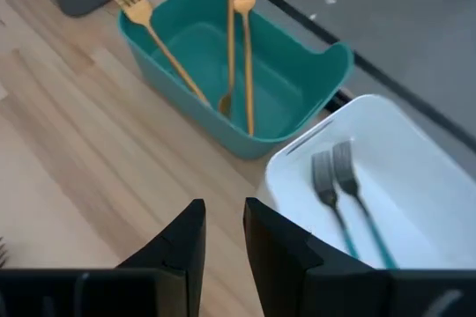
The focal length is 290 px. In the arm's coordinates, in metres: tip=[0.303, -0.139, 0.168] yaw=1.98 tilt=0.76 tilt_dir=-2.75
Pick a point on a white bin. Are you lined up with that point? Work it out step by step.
White bin: at (441, 211)
Spot straight below the gripper: (208, 250)
Gap right in the image ≈ 0.202 m
Gap up in the image ≈ 0.029 m
Image right, in the arm's axes = (cos(yaw), sin(yaw)) = (cos(1.98), sin(1.98)) = (-0.398, 0.917)
Image up, in the arm's axes = (-sin(yaw), cos(yaw)) = (-0.917, -0.398)
Move = gap right × image right + gap up × image up = 0.202 × (-0.398, 0.917) + 0.029 × (-0.917, -0.398) = (-0.107, 0.174) m
New position = tip + move = (0.303, -0.139) + (-0.107, 0.174) = (0.196, 0.035) m
Distance to move = √((-0.107)² + 0.174²) = 0.204 m
Lined up (within 0.02 m)? 0.204 ≥ 0.02, so no
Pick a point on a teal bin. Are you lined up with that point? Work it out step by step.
Teal bin: at (291, 98)
Spot straight below the gripper: (208, 250)
Gap right in the image ≈ 0.097 m
Gap up in the image ≈ 0.168 m
Image right, in the arm's axes = (cos(yaw), sin(yaw)) = (cos(1.98), sin(1.98)) = (-0.398, 0.917)
Image up, in the arm's axes = (-sin(yaw), cos(yaw)) = (-0.917, -0.398)
Move = gap right × image right + gap up × image up = 0.097 × (-0.398, 0.917) + 0.168 × (-0.917, -0.398) = (-0.193, 0.022) m
New position = tip + move = (0.303, -0.139) + (-0.193, 0.022) = (0.110, -0.117) m
Distance to move = √((-0.193)² + 0.022²) = 0.194 m
Lined up (within 0.02 m)? 0.194 ≥ 0.02, so no
